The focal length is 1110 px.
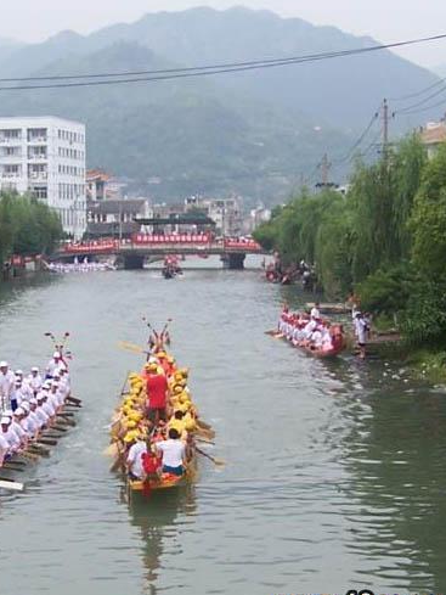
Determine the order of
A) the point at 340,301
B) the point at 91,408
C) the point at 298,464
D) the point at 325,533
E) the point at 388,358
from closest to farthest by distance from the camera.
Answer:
the point at 325,533 → the point at 298,464 → the point at 91,408 → the point at 388,358 → the point at 340,301

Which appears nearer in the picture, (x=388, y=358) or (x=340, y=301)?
(x=388, y=358)

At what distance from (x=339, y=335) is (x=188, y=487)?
17.8m

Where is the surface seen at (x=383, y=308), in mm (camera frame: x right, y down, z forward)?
(5214, 355, 36125)

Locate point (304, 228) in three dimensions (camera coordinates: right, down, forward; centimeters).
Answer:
(564, -480, 7677)

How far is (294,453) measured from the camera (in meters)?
23.1

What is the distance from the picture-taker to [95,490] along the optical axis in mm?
19831

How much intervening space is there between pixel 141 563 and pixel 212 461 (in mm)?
5994

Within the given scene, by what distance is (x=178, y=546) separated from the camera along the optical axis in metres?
16.7

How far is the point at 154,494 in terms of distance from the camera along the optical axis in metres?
18.9

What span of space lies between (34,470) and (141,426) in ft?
7.99

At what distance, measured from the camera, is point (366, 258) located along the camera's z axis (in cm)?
4257

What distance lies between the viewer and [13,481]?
65.6 feet

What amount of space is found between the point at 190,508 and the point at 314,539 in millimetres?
2563

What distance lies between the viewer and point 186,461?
65.2 ft

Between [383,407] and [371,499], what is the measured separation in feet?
29.1

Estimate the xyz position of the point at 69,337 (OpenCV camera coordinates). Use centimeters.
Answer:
(-640, 168, 4629)

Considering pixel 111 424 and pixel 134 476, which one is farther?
pixel 111 424

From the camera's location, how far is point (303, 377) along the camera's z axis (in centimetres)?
3418

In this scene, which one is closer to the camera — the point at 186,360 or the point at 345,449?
the point at 345,449

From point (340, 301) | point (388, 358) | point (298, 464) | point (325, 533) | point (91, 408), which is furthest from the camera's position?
point (340, 301)

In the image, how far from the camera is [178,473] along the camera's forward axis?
19080 mm

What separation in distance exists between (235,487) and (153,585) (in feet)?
17.0
